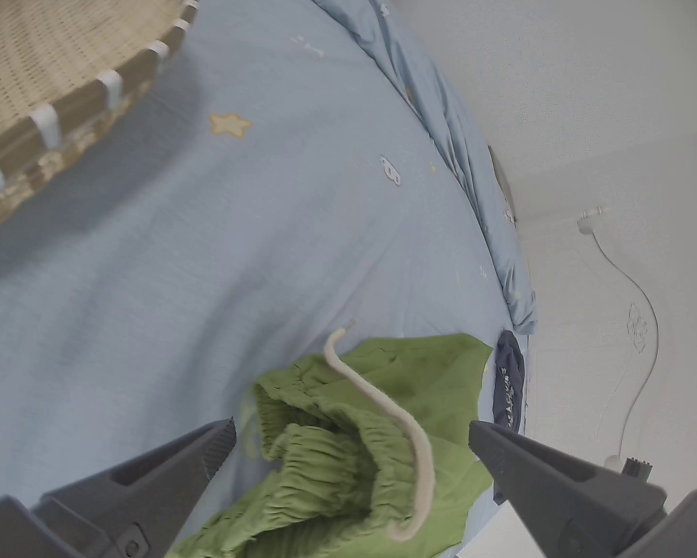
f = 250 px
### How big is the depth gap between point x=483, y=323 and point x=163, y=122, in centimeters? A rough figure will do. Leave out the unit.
40

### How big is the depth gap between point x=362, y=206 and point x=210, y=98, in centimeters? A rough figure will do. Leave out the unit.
11

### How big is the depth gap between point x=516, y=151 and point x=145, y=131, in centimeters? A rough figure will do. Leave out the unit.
129

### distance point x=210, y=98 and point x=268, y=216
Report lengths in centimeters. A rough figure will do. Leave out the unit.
12

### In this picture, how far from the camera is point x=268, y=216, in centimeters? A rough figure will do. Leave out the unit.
19

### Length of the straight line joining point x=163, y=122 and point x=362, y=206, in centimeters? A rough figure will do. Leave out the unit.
21

